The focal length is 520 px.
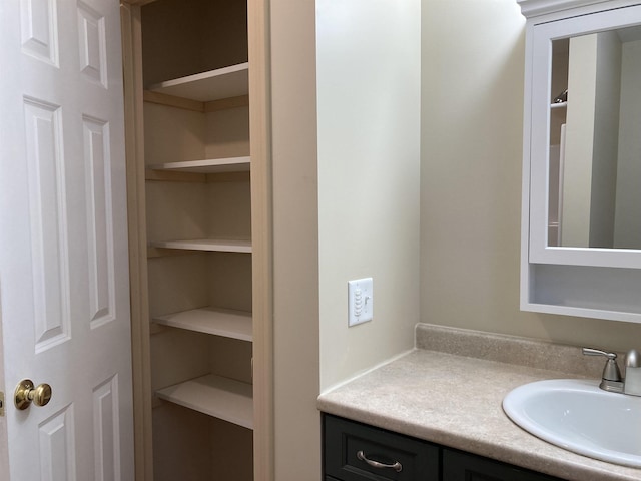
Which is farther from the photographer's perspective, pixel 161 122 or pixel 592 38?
pixel 161 122

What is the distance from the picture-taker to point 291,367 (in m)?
1.44

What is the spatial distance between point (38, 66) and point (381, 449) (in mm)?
1336

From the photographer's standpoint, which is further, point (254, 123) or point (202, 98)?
point (202, 98)

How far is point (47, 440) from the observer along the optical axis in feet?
4.73

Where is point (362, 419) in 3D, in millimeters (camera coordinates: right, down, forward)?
(102, 440, 1282)

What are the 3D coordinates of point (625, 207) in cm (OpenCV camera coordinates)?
(78, -8, 133)

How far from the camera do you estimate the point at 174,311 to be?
2.18m

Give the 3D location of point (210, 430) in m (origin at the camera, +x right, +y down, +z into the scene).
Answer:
(-0.50, 0.87, 2.39)

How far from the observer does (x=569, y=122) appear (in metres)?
1.38

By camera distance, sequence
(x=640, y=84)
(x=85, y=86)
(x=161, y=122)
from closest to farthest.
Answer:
(x=640, y=84) < (x=85, y=86) < (x=161, y=122)

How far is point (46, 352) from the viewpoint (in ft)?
4.67

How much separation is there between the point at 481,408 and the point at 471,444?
6.9 inches

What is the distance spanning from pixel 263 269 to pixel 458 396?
62cm

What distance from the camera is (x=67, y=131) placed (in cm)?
151

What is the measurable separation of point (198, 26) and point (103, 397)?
5.13ft

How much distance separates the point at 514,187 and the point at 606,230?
1.08 ft

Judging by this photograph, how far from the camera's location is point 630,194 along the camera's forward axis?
4.37 ft

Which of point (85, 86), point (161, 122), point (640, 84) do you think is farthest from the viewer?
point (161, 122)

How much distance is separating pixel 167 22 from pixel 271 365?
4.91 ft

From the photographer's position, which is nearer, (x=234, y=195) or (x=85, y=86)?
(x=85, y=86)

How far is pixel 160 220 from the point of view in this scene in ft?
6.89

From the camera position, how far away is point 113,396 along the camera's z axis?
179 cm
